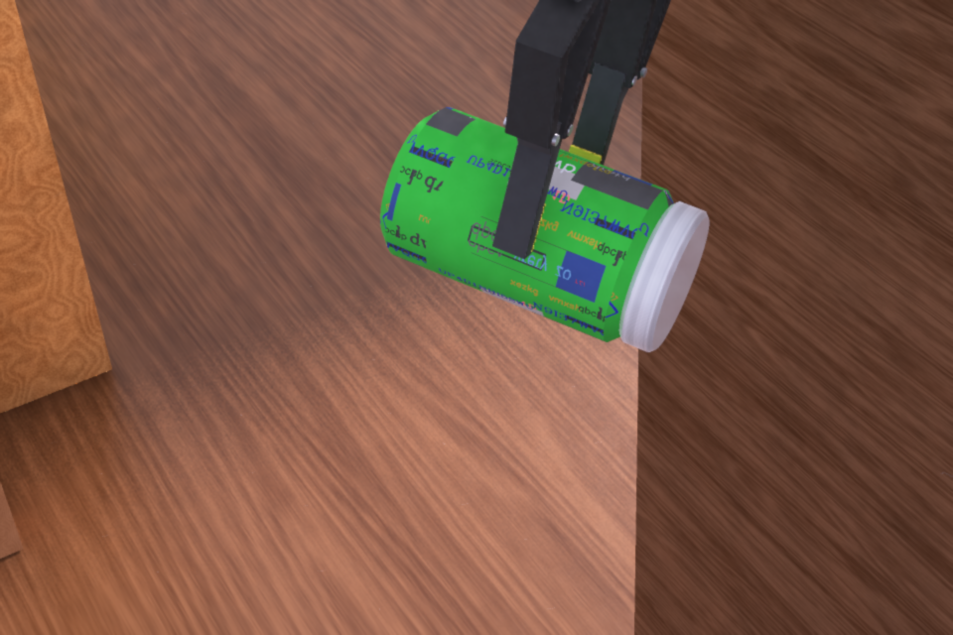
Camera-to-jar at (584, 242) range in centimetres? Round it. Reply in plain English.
Around 64 cm.

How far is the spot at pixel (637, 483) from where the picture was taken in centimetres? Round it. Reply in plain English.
It's roughly 117 cm from the lens.

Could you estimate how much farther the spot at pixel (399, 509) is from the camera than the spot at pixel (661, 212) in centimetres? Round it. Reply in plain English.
Roughly 116 cm.

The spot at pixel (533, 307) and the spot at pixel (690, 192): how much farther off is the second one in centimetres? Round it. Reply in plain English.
The gap is 29 cm.

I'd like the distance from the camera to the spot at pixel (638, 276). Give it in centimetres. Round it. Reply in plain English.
64 cm from the camera.

